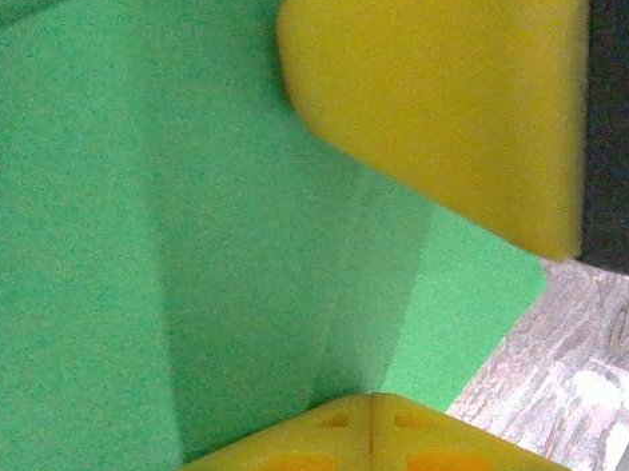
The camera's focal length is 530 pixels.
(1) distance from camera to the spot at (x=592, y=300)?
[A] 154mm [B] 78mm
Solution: [A]
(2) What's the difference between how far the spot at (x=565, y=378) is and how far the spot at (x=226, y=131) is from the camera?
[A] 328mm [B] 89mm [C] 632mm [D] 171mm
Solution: [B]
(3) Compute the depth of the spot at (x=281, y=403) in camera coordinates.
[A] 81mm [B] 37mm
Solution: [A]
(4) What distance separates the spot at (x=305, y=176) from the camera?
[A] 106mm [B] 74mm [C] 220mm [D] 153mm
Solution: [B]
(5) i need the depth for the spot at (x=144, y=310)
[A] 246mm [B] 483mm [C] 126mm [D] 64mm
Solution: [D]
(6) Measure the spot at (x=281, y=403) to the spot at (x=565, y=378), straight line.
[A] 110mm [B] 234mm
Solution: [A]
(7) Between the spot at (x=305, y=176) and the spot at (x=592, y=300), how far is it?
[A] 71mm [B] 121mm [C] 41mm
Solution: [B]
